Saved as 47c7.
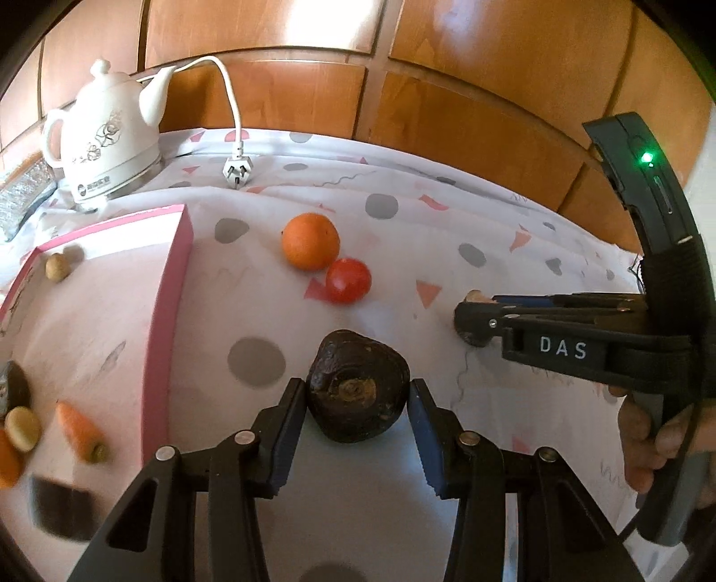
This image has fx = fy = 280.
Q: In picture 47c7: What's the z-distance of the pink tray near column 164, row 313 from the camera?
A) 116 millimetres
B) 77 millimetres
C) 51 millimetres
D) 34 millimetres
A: A
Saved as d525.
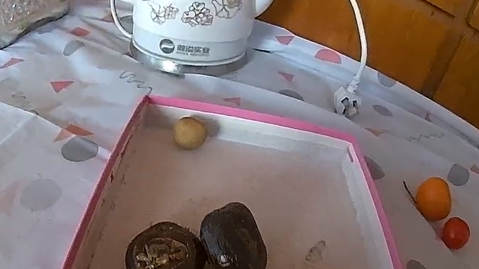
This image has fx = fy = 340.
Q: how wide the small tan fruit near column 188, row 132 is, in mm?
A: 28 millimetres
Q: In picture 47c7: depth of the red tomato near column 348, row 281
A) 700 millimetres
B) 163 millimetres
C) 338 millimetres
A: B
